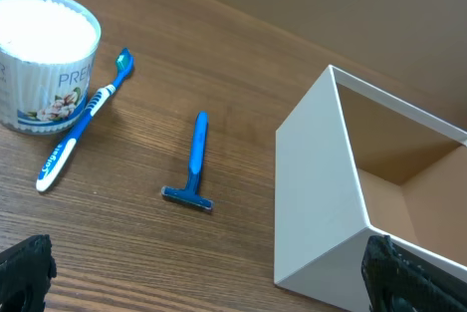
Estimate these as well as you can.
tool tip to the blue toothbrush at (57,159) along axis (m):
0.138
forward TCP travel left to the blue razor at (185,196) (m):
0.147
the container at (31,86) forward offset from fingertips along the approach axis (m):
0.142
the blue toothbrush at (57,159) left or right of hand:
left
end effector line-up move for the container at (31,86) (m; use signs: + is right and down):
-0.121, -0.007
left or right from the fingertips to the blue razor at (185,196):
left
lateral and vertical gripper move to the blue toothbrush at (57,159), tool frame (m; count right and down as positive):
-0.114, 0.049
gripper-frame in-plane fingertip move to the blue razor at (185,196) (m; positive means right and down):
-0.019, 0.088
